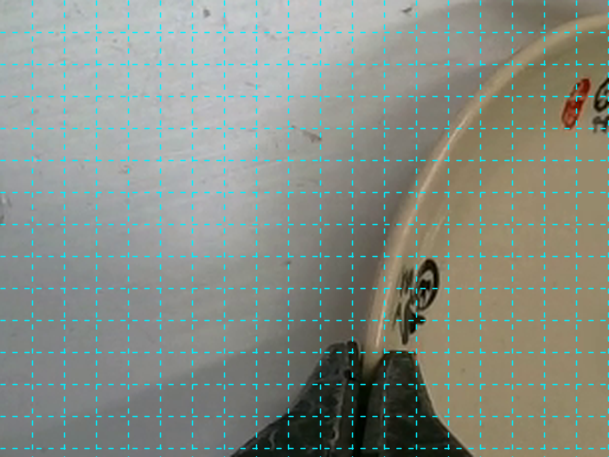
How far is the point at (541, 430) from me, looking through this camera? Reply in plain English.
The distance between the camera and the point at (541, 430) comes out to 194 mm.
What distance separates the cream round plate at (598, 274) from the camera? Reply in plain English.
The cream round plate at (598, 274) lies at roughly 199 mm from the camera.
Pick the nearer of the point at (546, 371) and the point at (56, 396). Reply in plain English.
The point at (546, 371) and the point at (56, 396) differ in depth, and the closer of them is the point at (56, 396).
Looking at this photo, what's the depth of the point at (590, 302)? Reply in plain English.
By my estimate, the point at (590, 302) is 199 mm from the camera.
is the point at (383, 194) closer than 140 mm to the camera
No.
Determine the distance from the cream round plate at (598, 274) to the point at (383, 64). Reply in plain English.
A string stretched from the cream round plate at (598, 274) to the point at (383, 64) would measure 80 mm.
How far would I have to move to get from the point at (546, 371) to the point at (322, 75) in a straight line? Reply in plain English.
From the point at (546, 371) to the point at (322, 75) it is 94 mm.
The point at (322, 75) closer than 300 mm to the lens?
Yes.
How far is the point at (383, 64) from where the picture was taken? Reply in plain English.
In camera coordinates, the point at (383, 64) has a depth of 181 mm.
